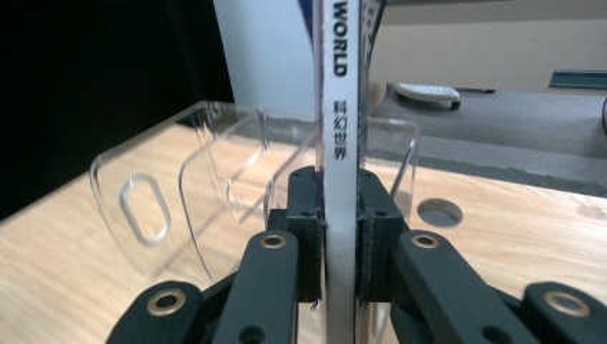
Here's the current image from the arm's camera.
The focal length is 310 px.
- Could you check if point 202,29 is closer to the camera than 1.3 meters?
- No
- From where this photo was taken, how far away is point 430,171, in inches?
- Approximately 16.8 inches
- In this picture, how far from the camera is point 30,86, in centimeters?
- Approximately 115.8 centimeters
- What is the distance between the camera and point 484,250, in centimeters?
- Approximately 31.3 centimeters
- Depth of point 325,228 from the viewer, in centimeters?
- Approximately 7.7 centimeters
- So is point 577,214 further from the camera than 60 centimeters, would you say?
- No
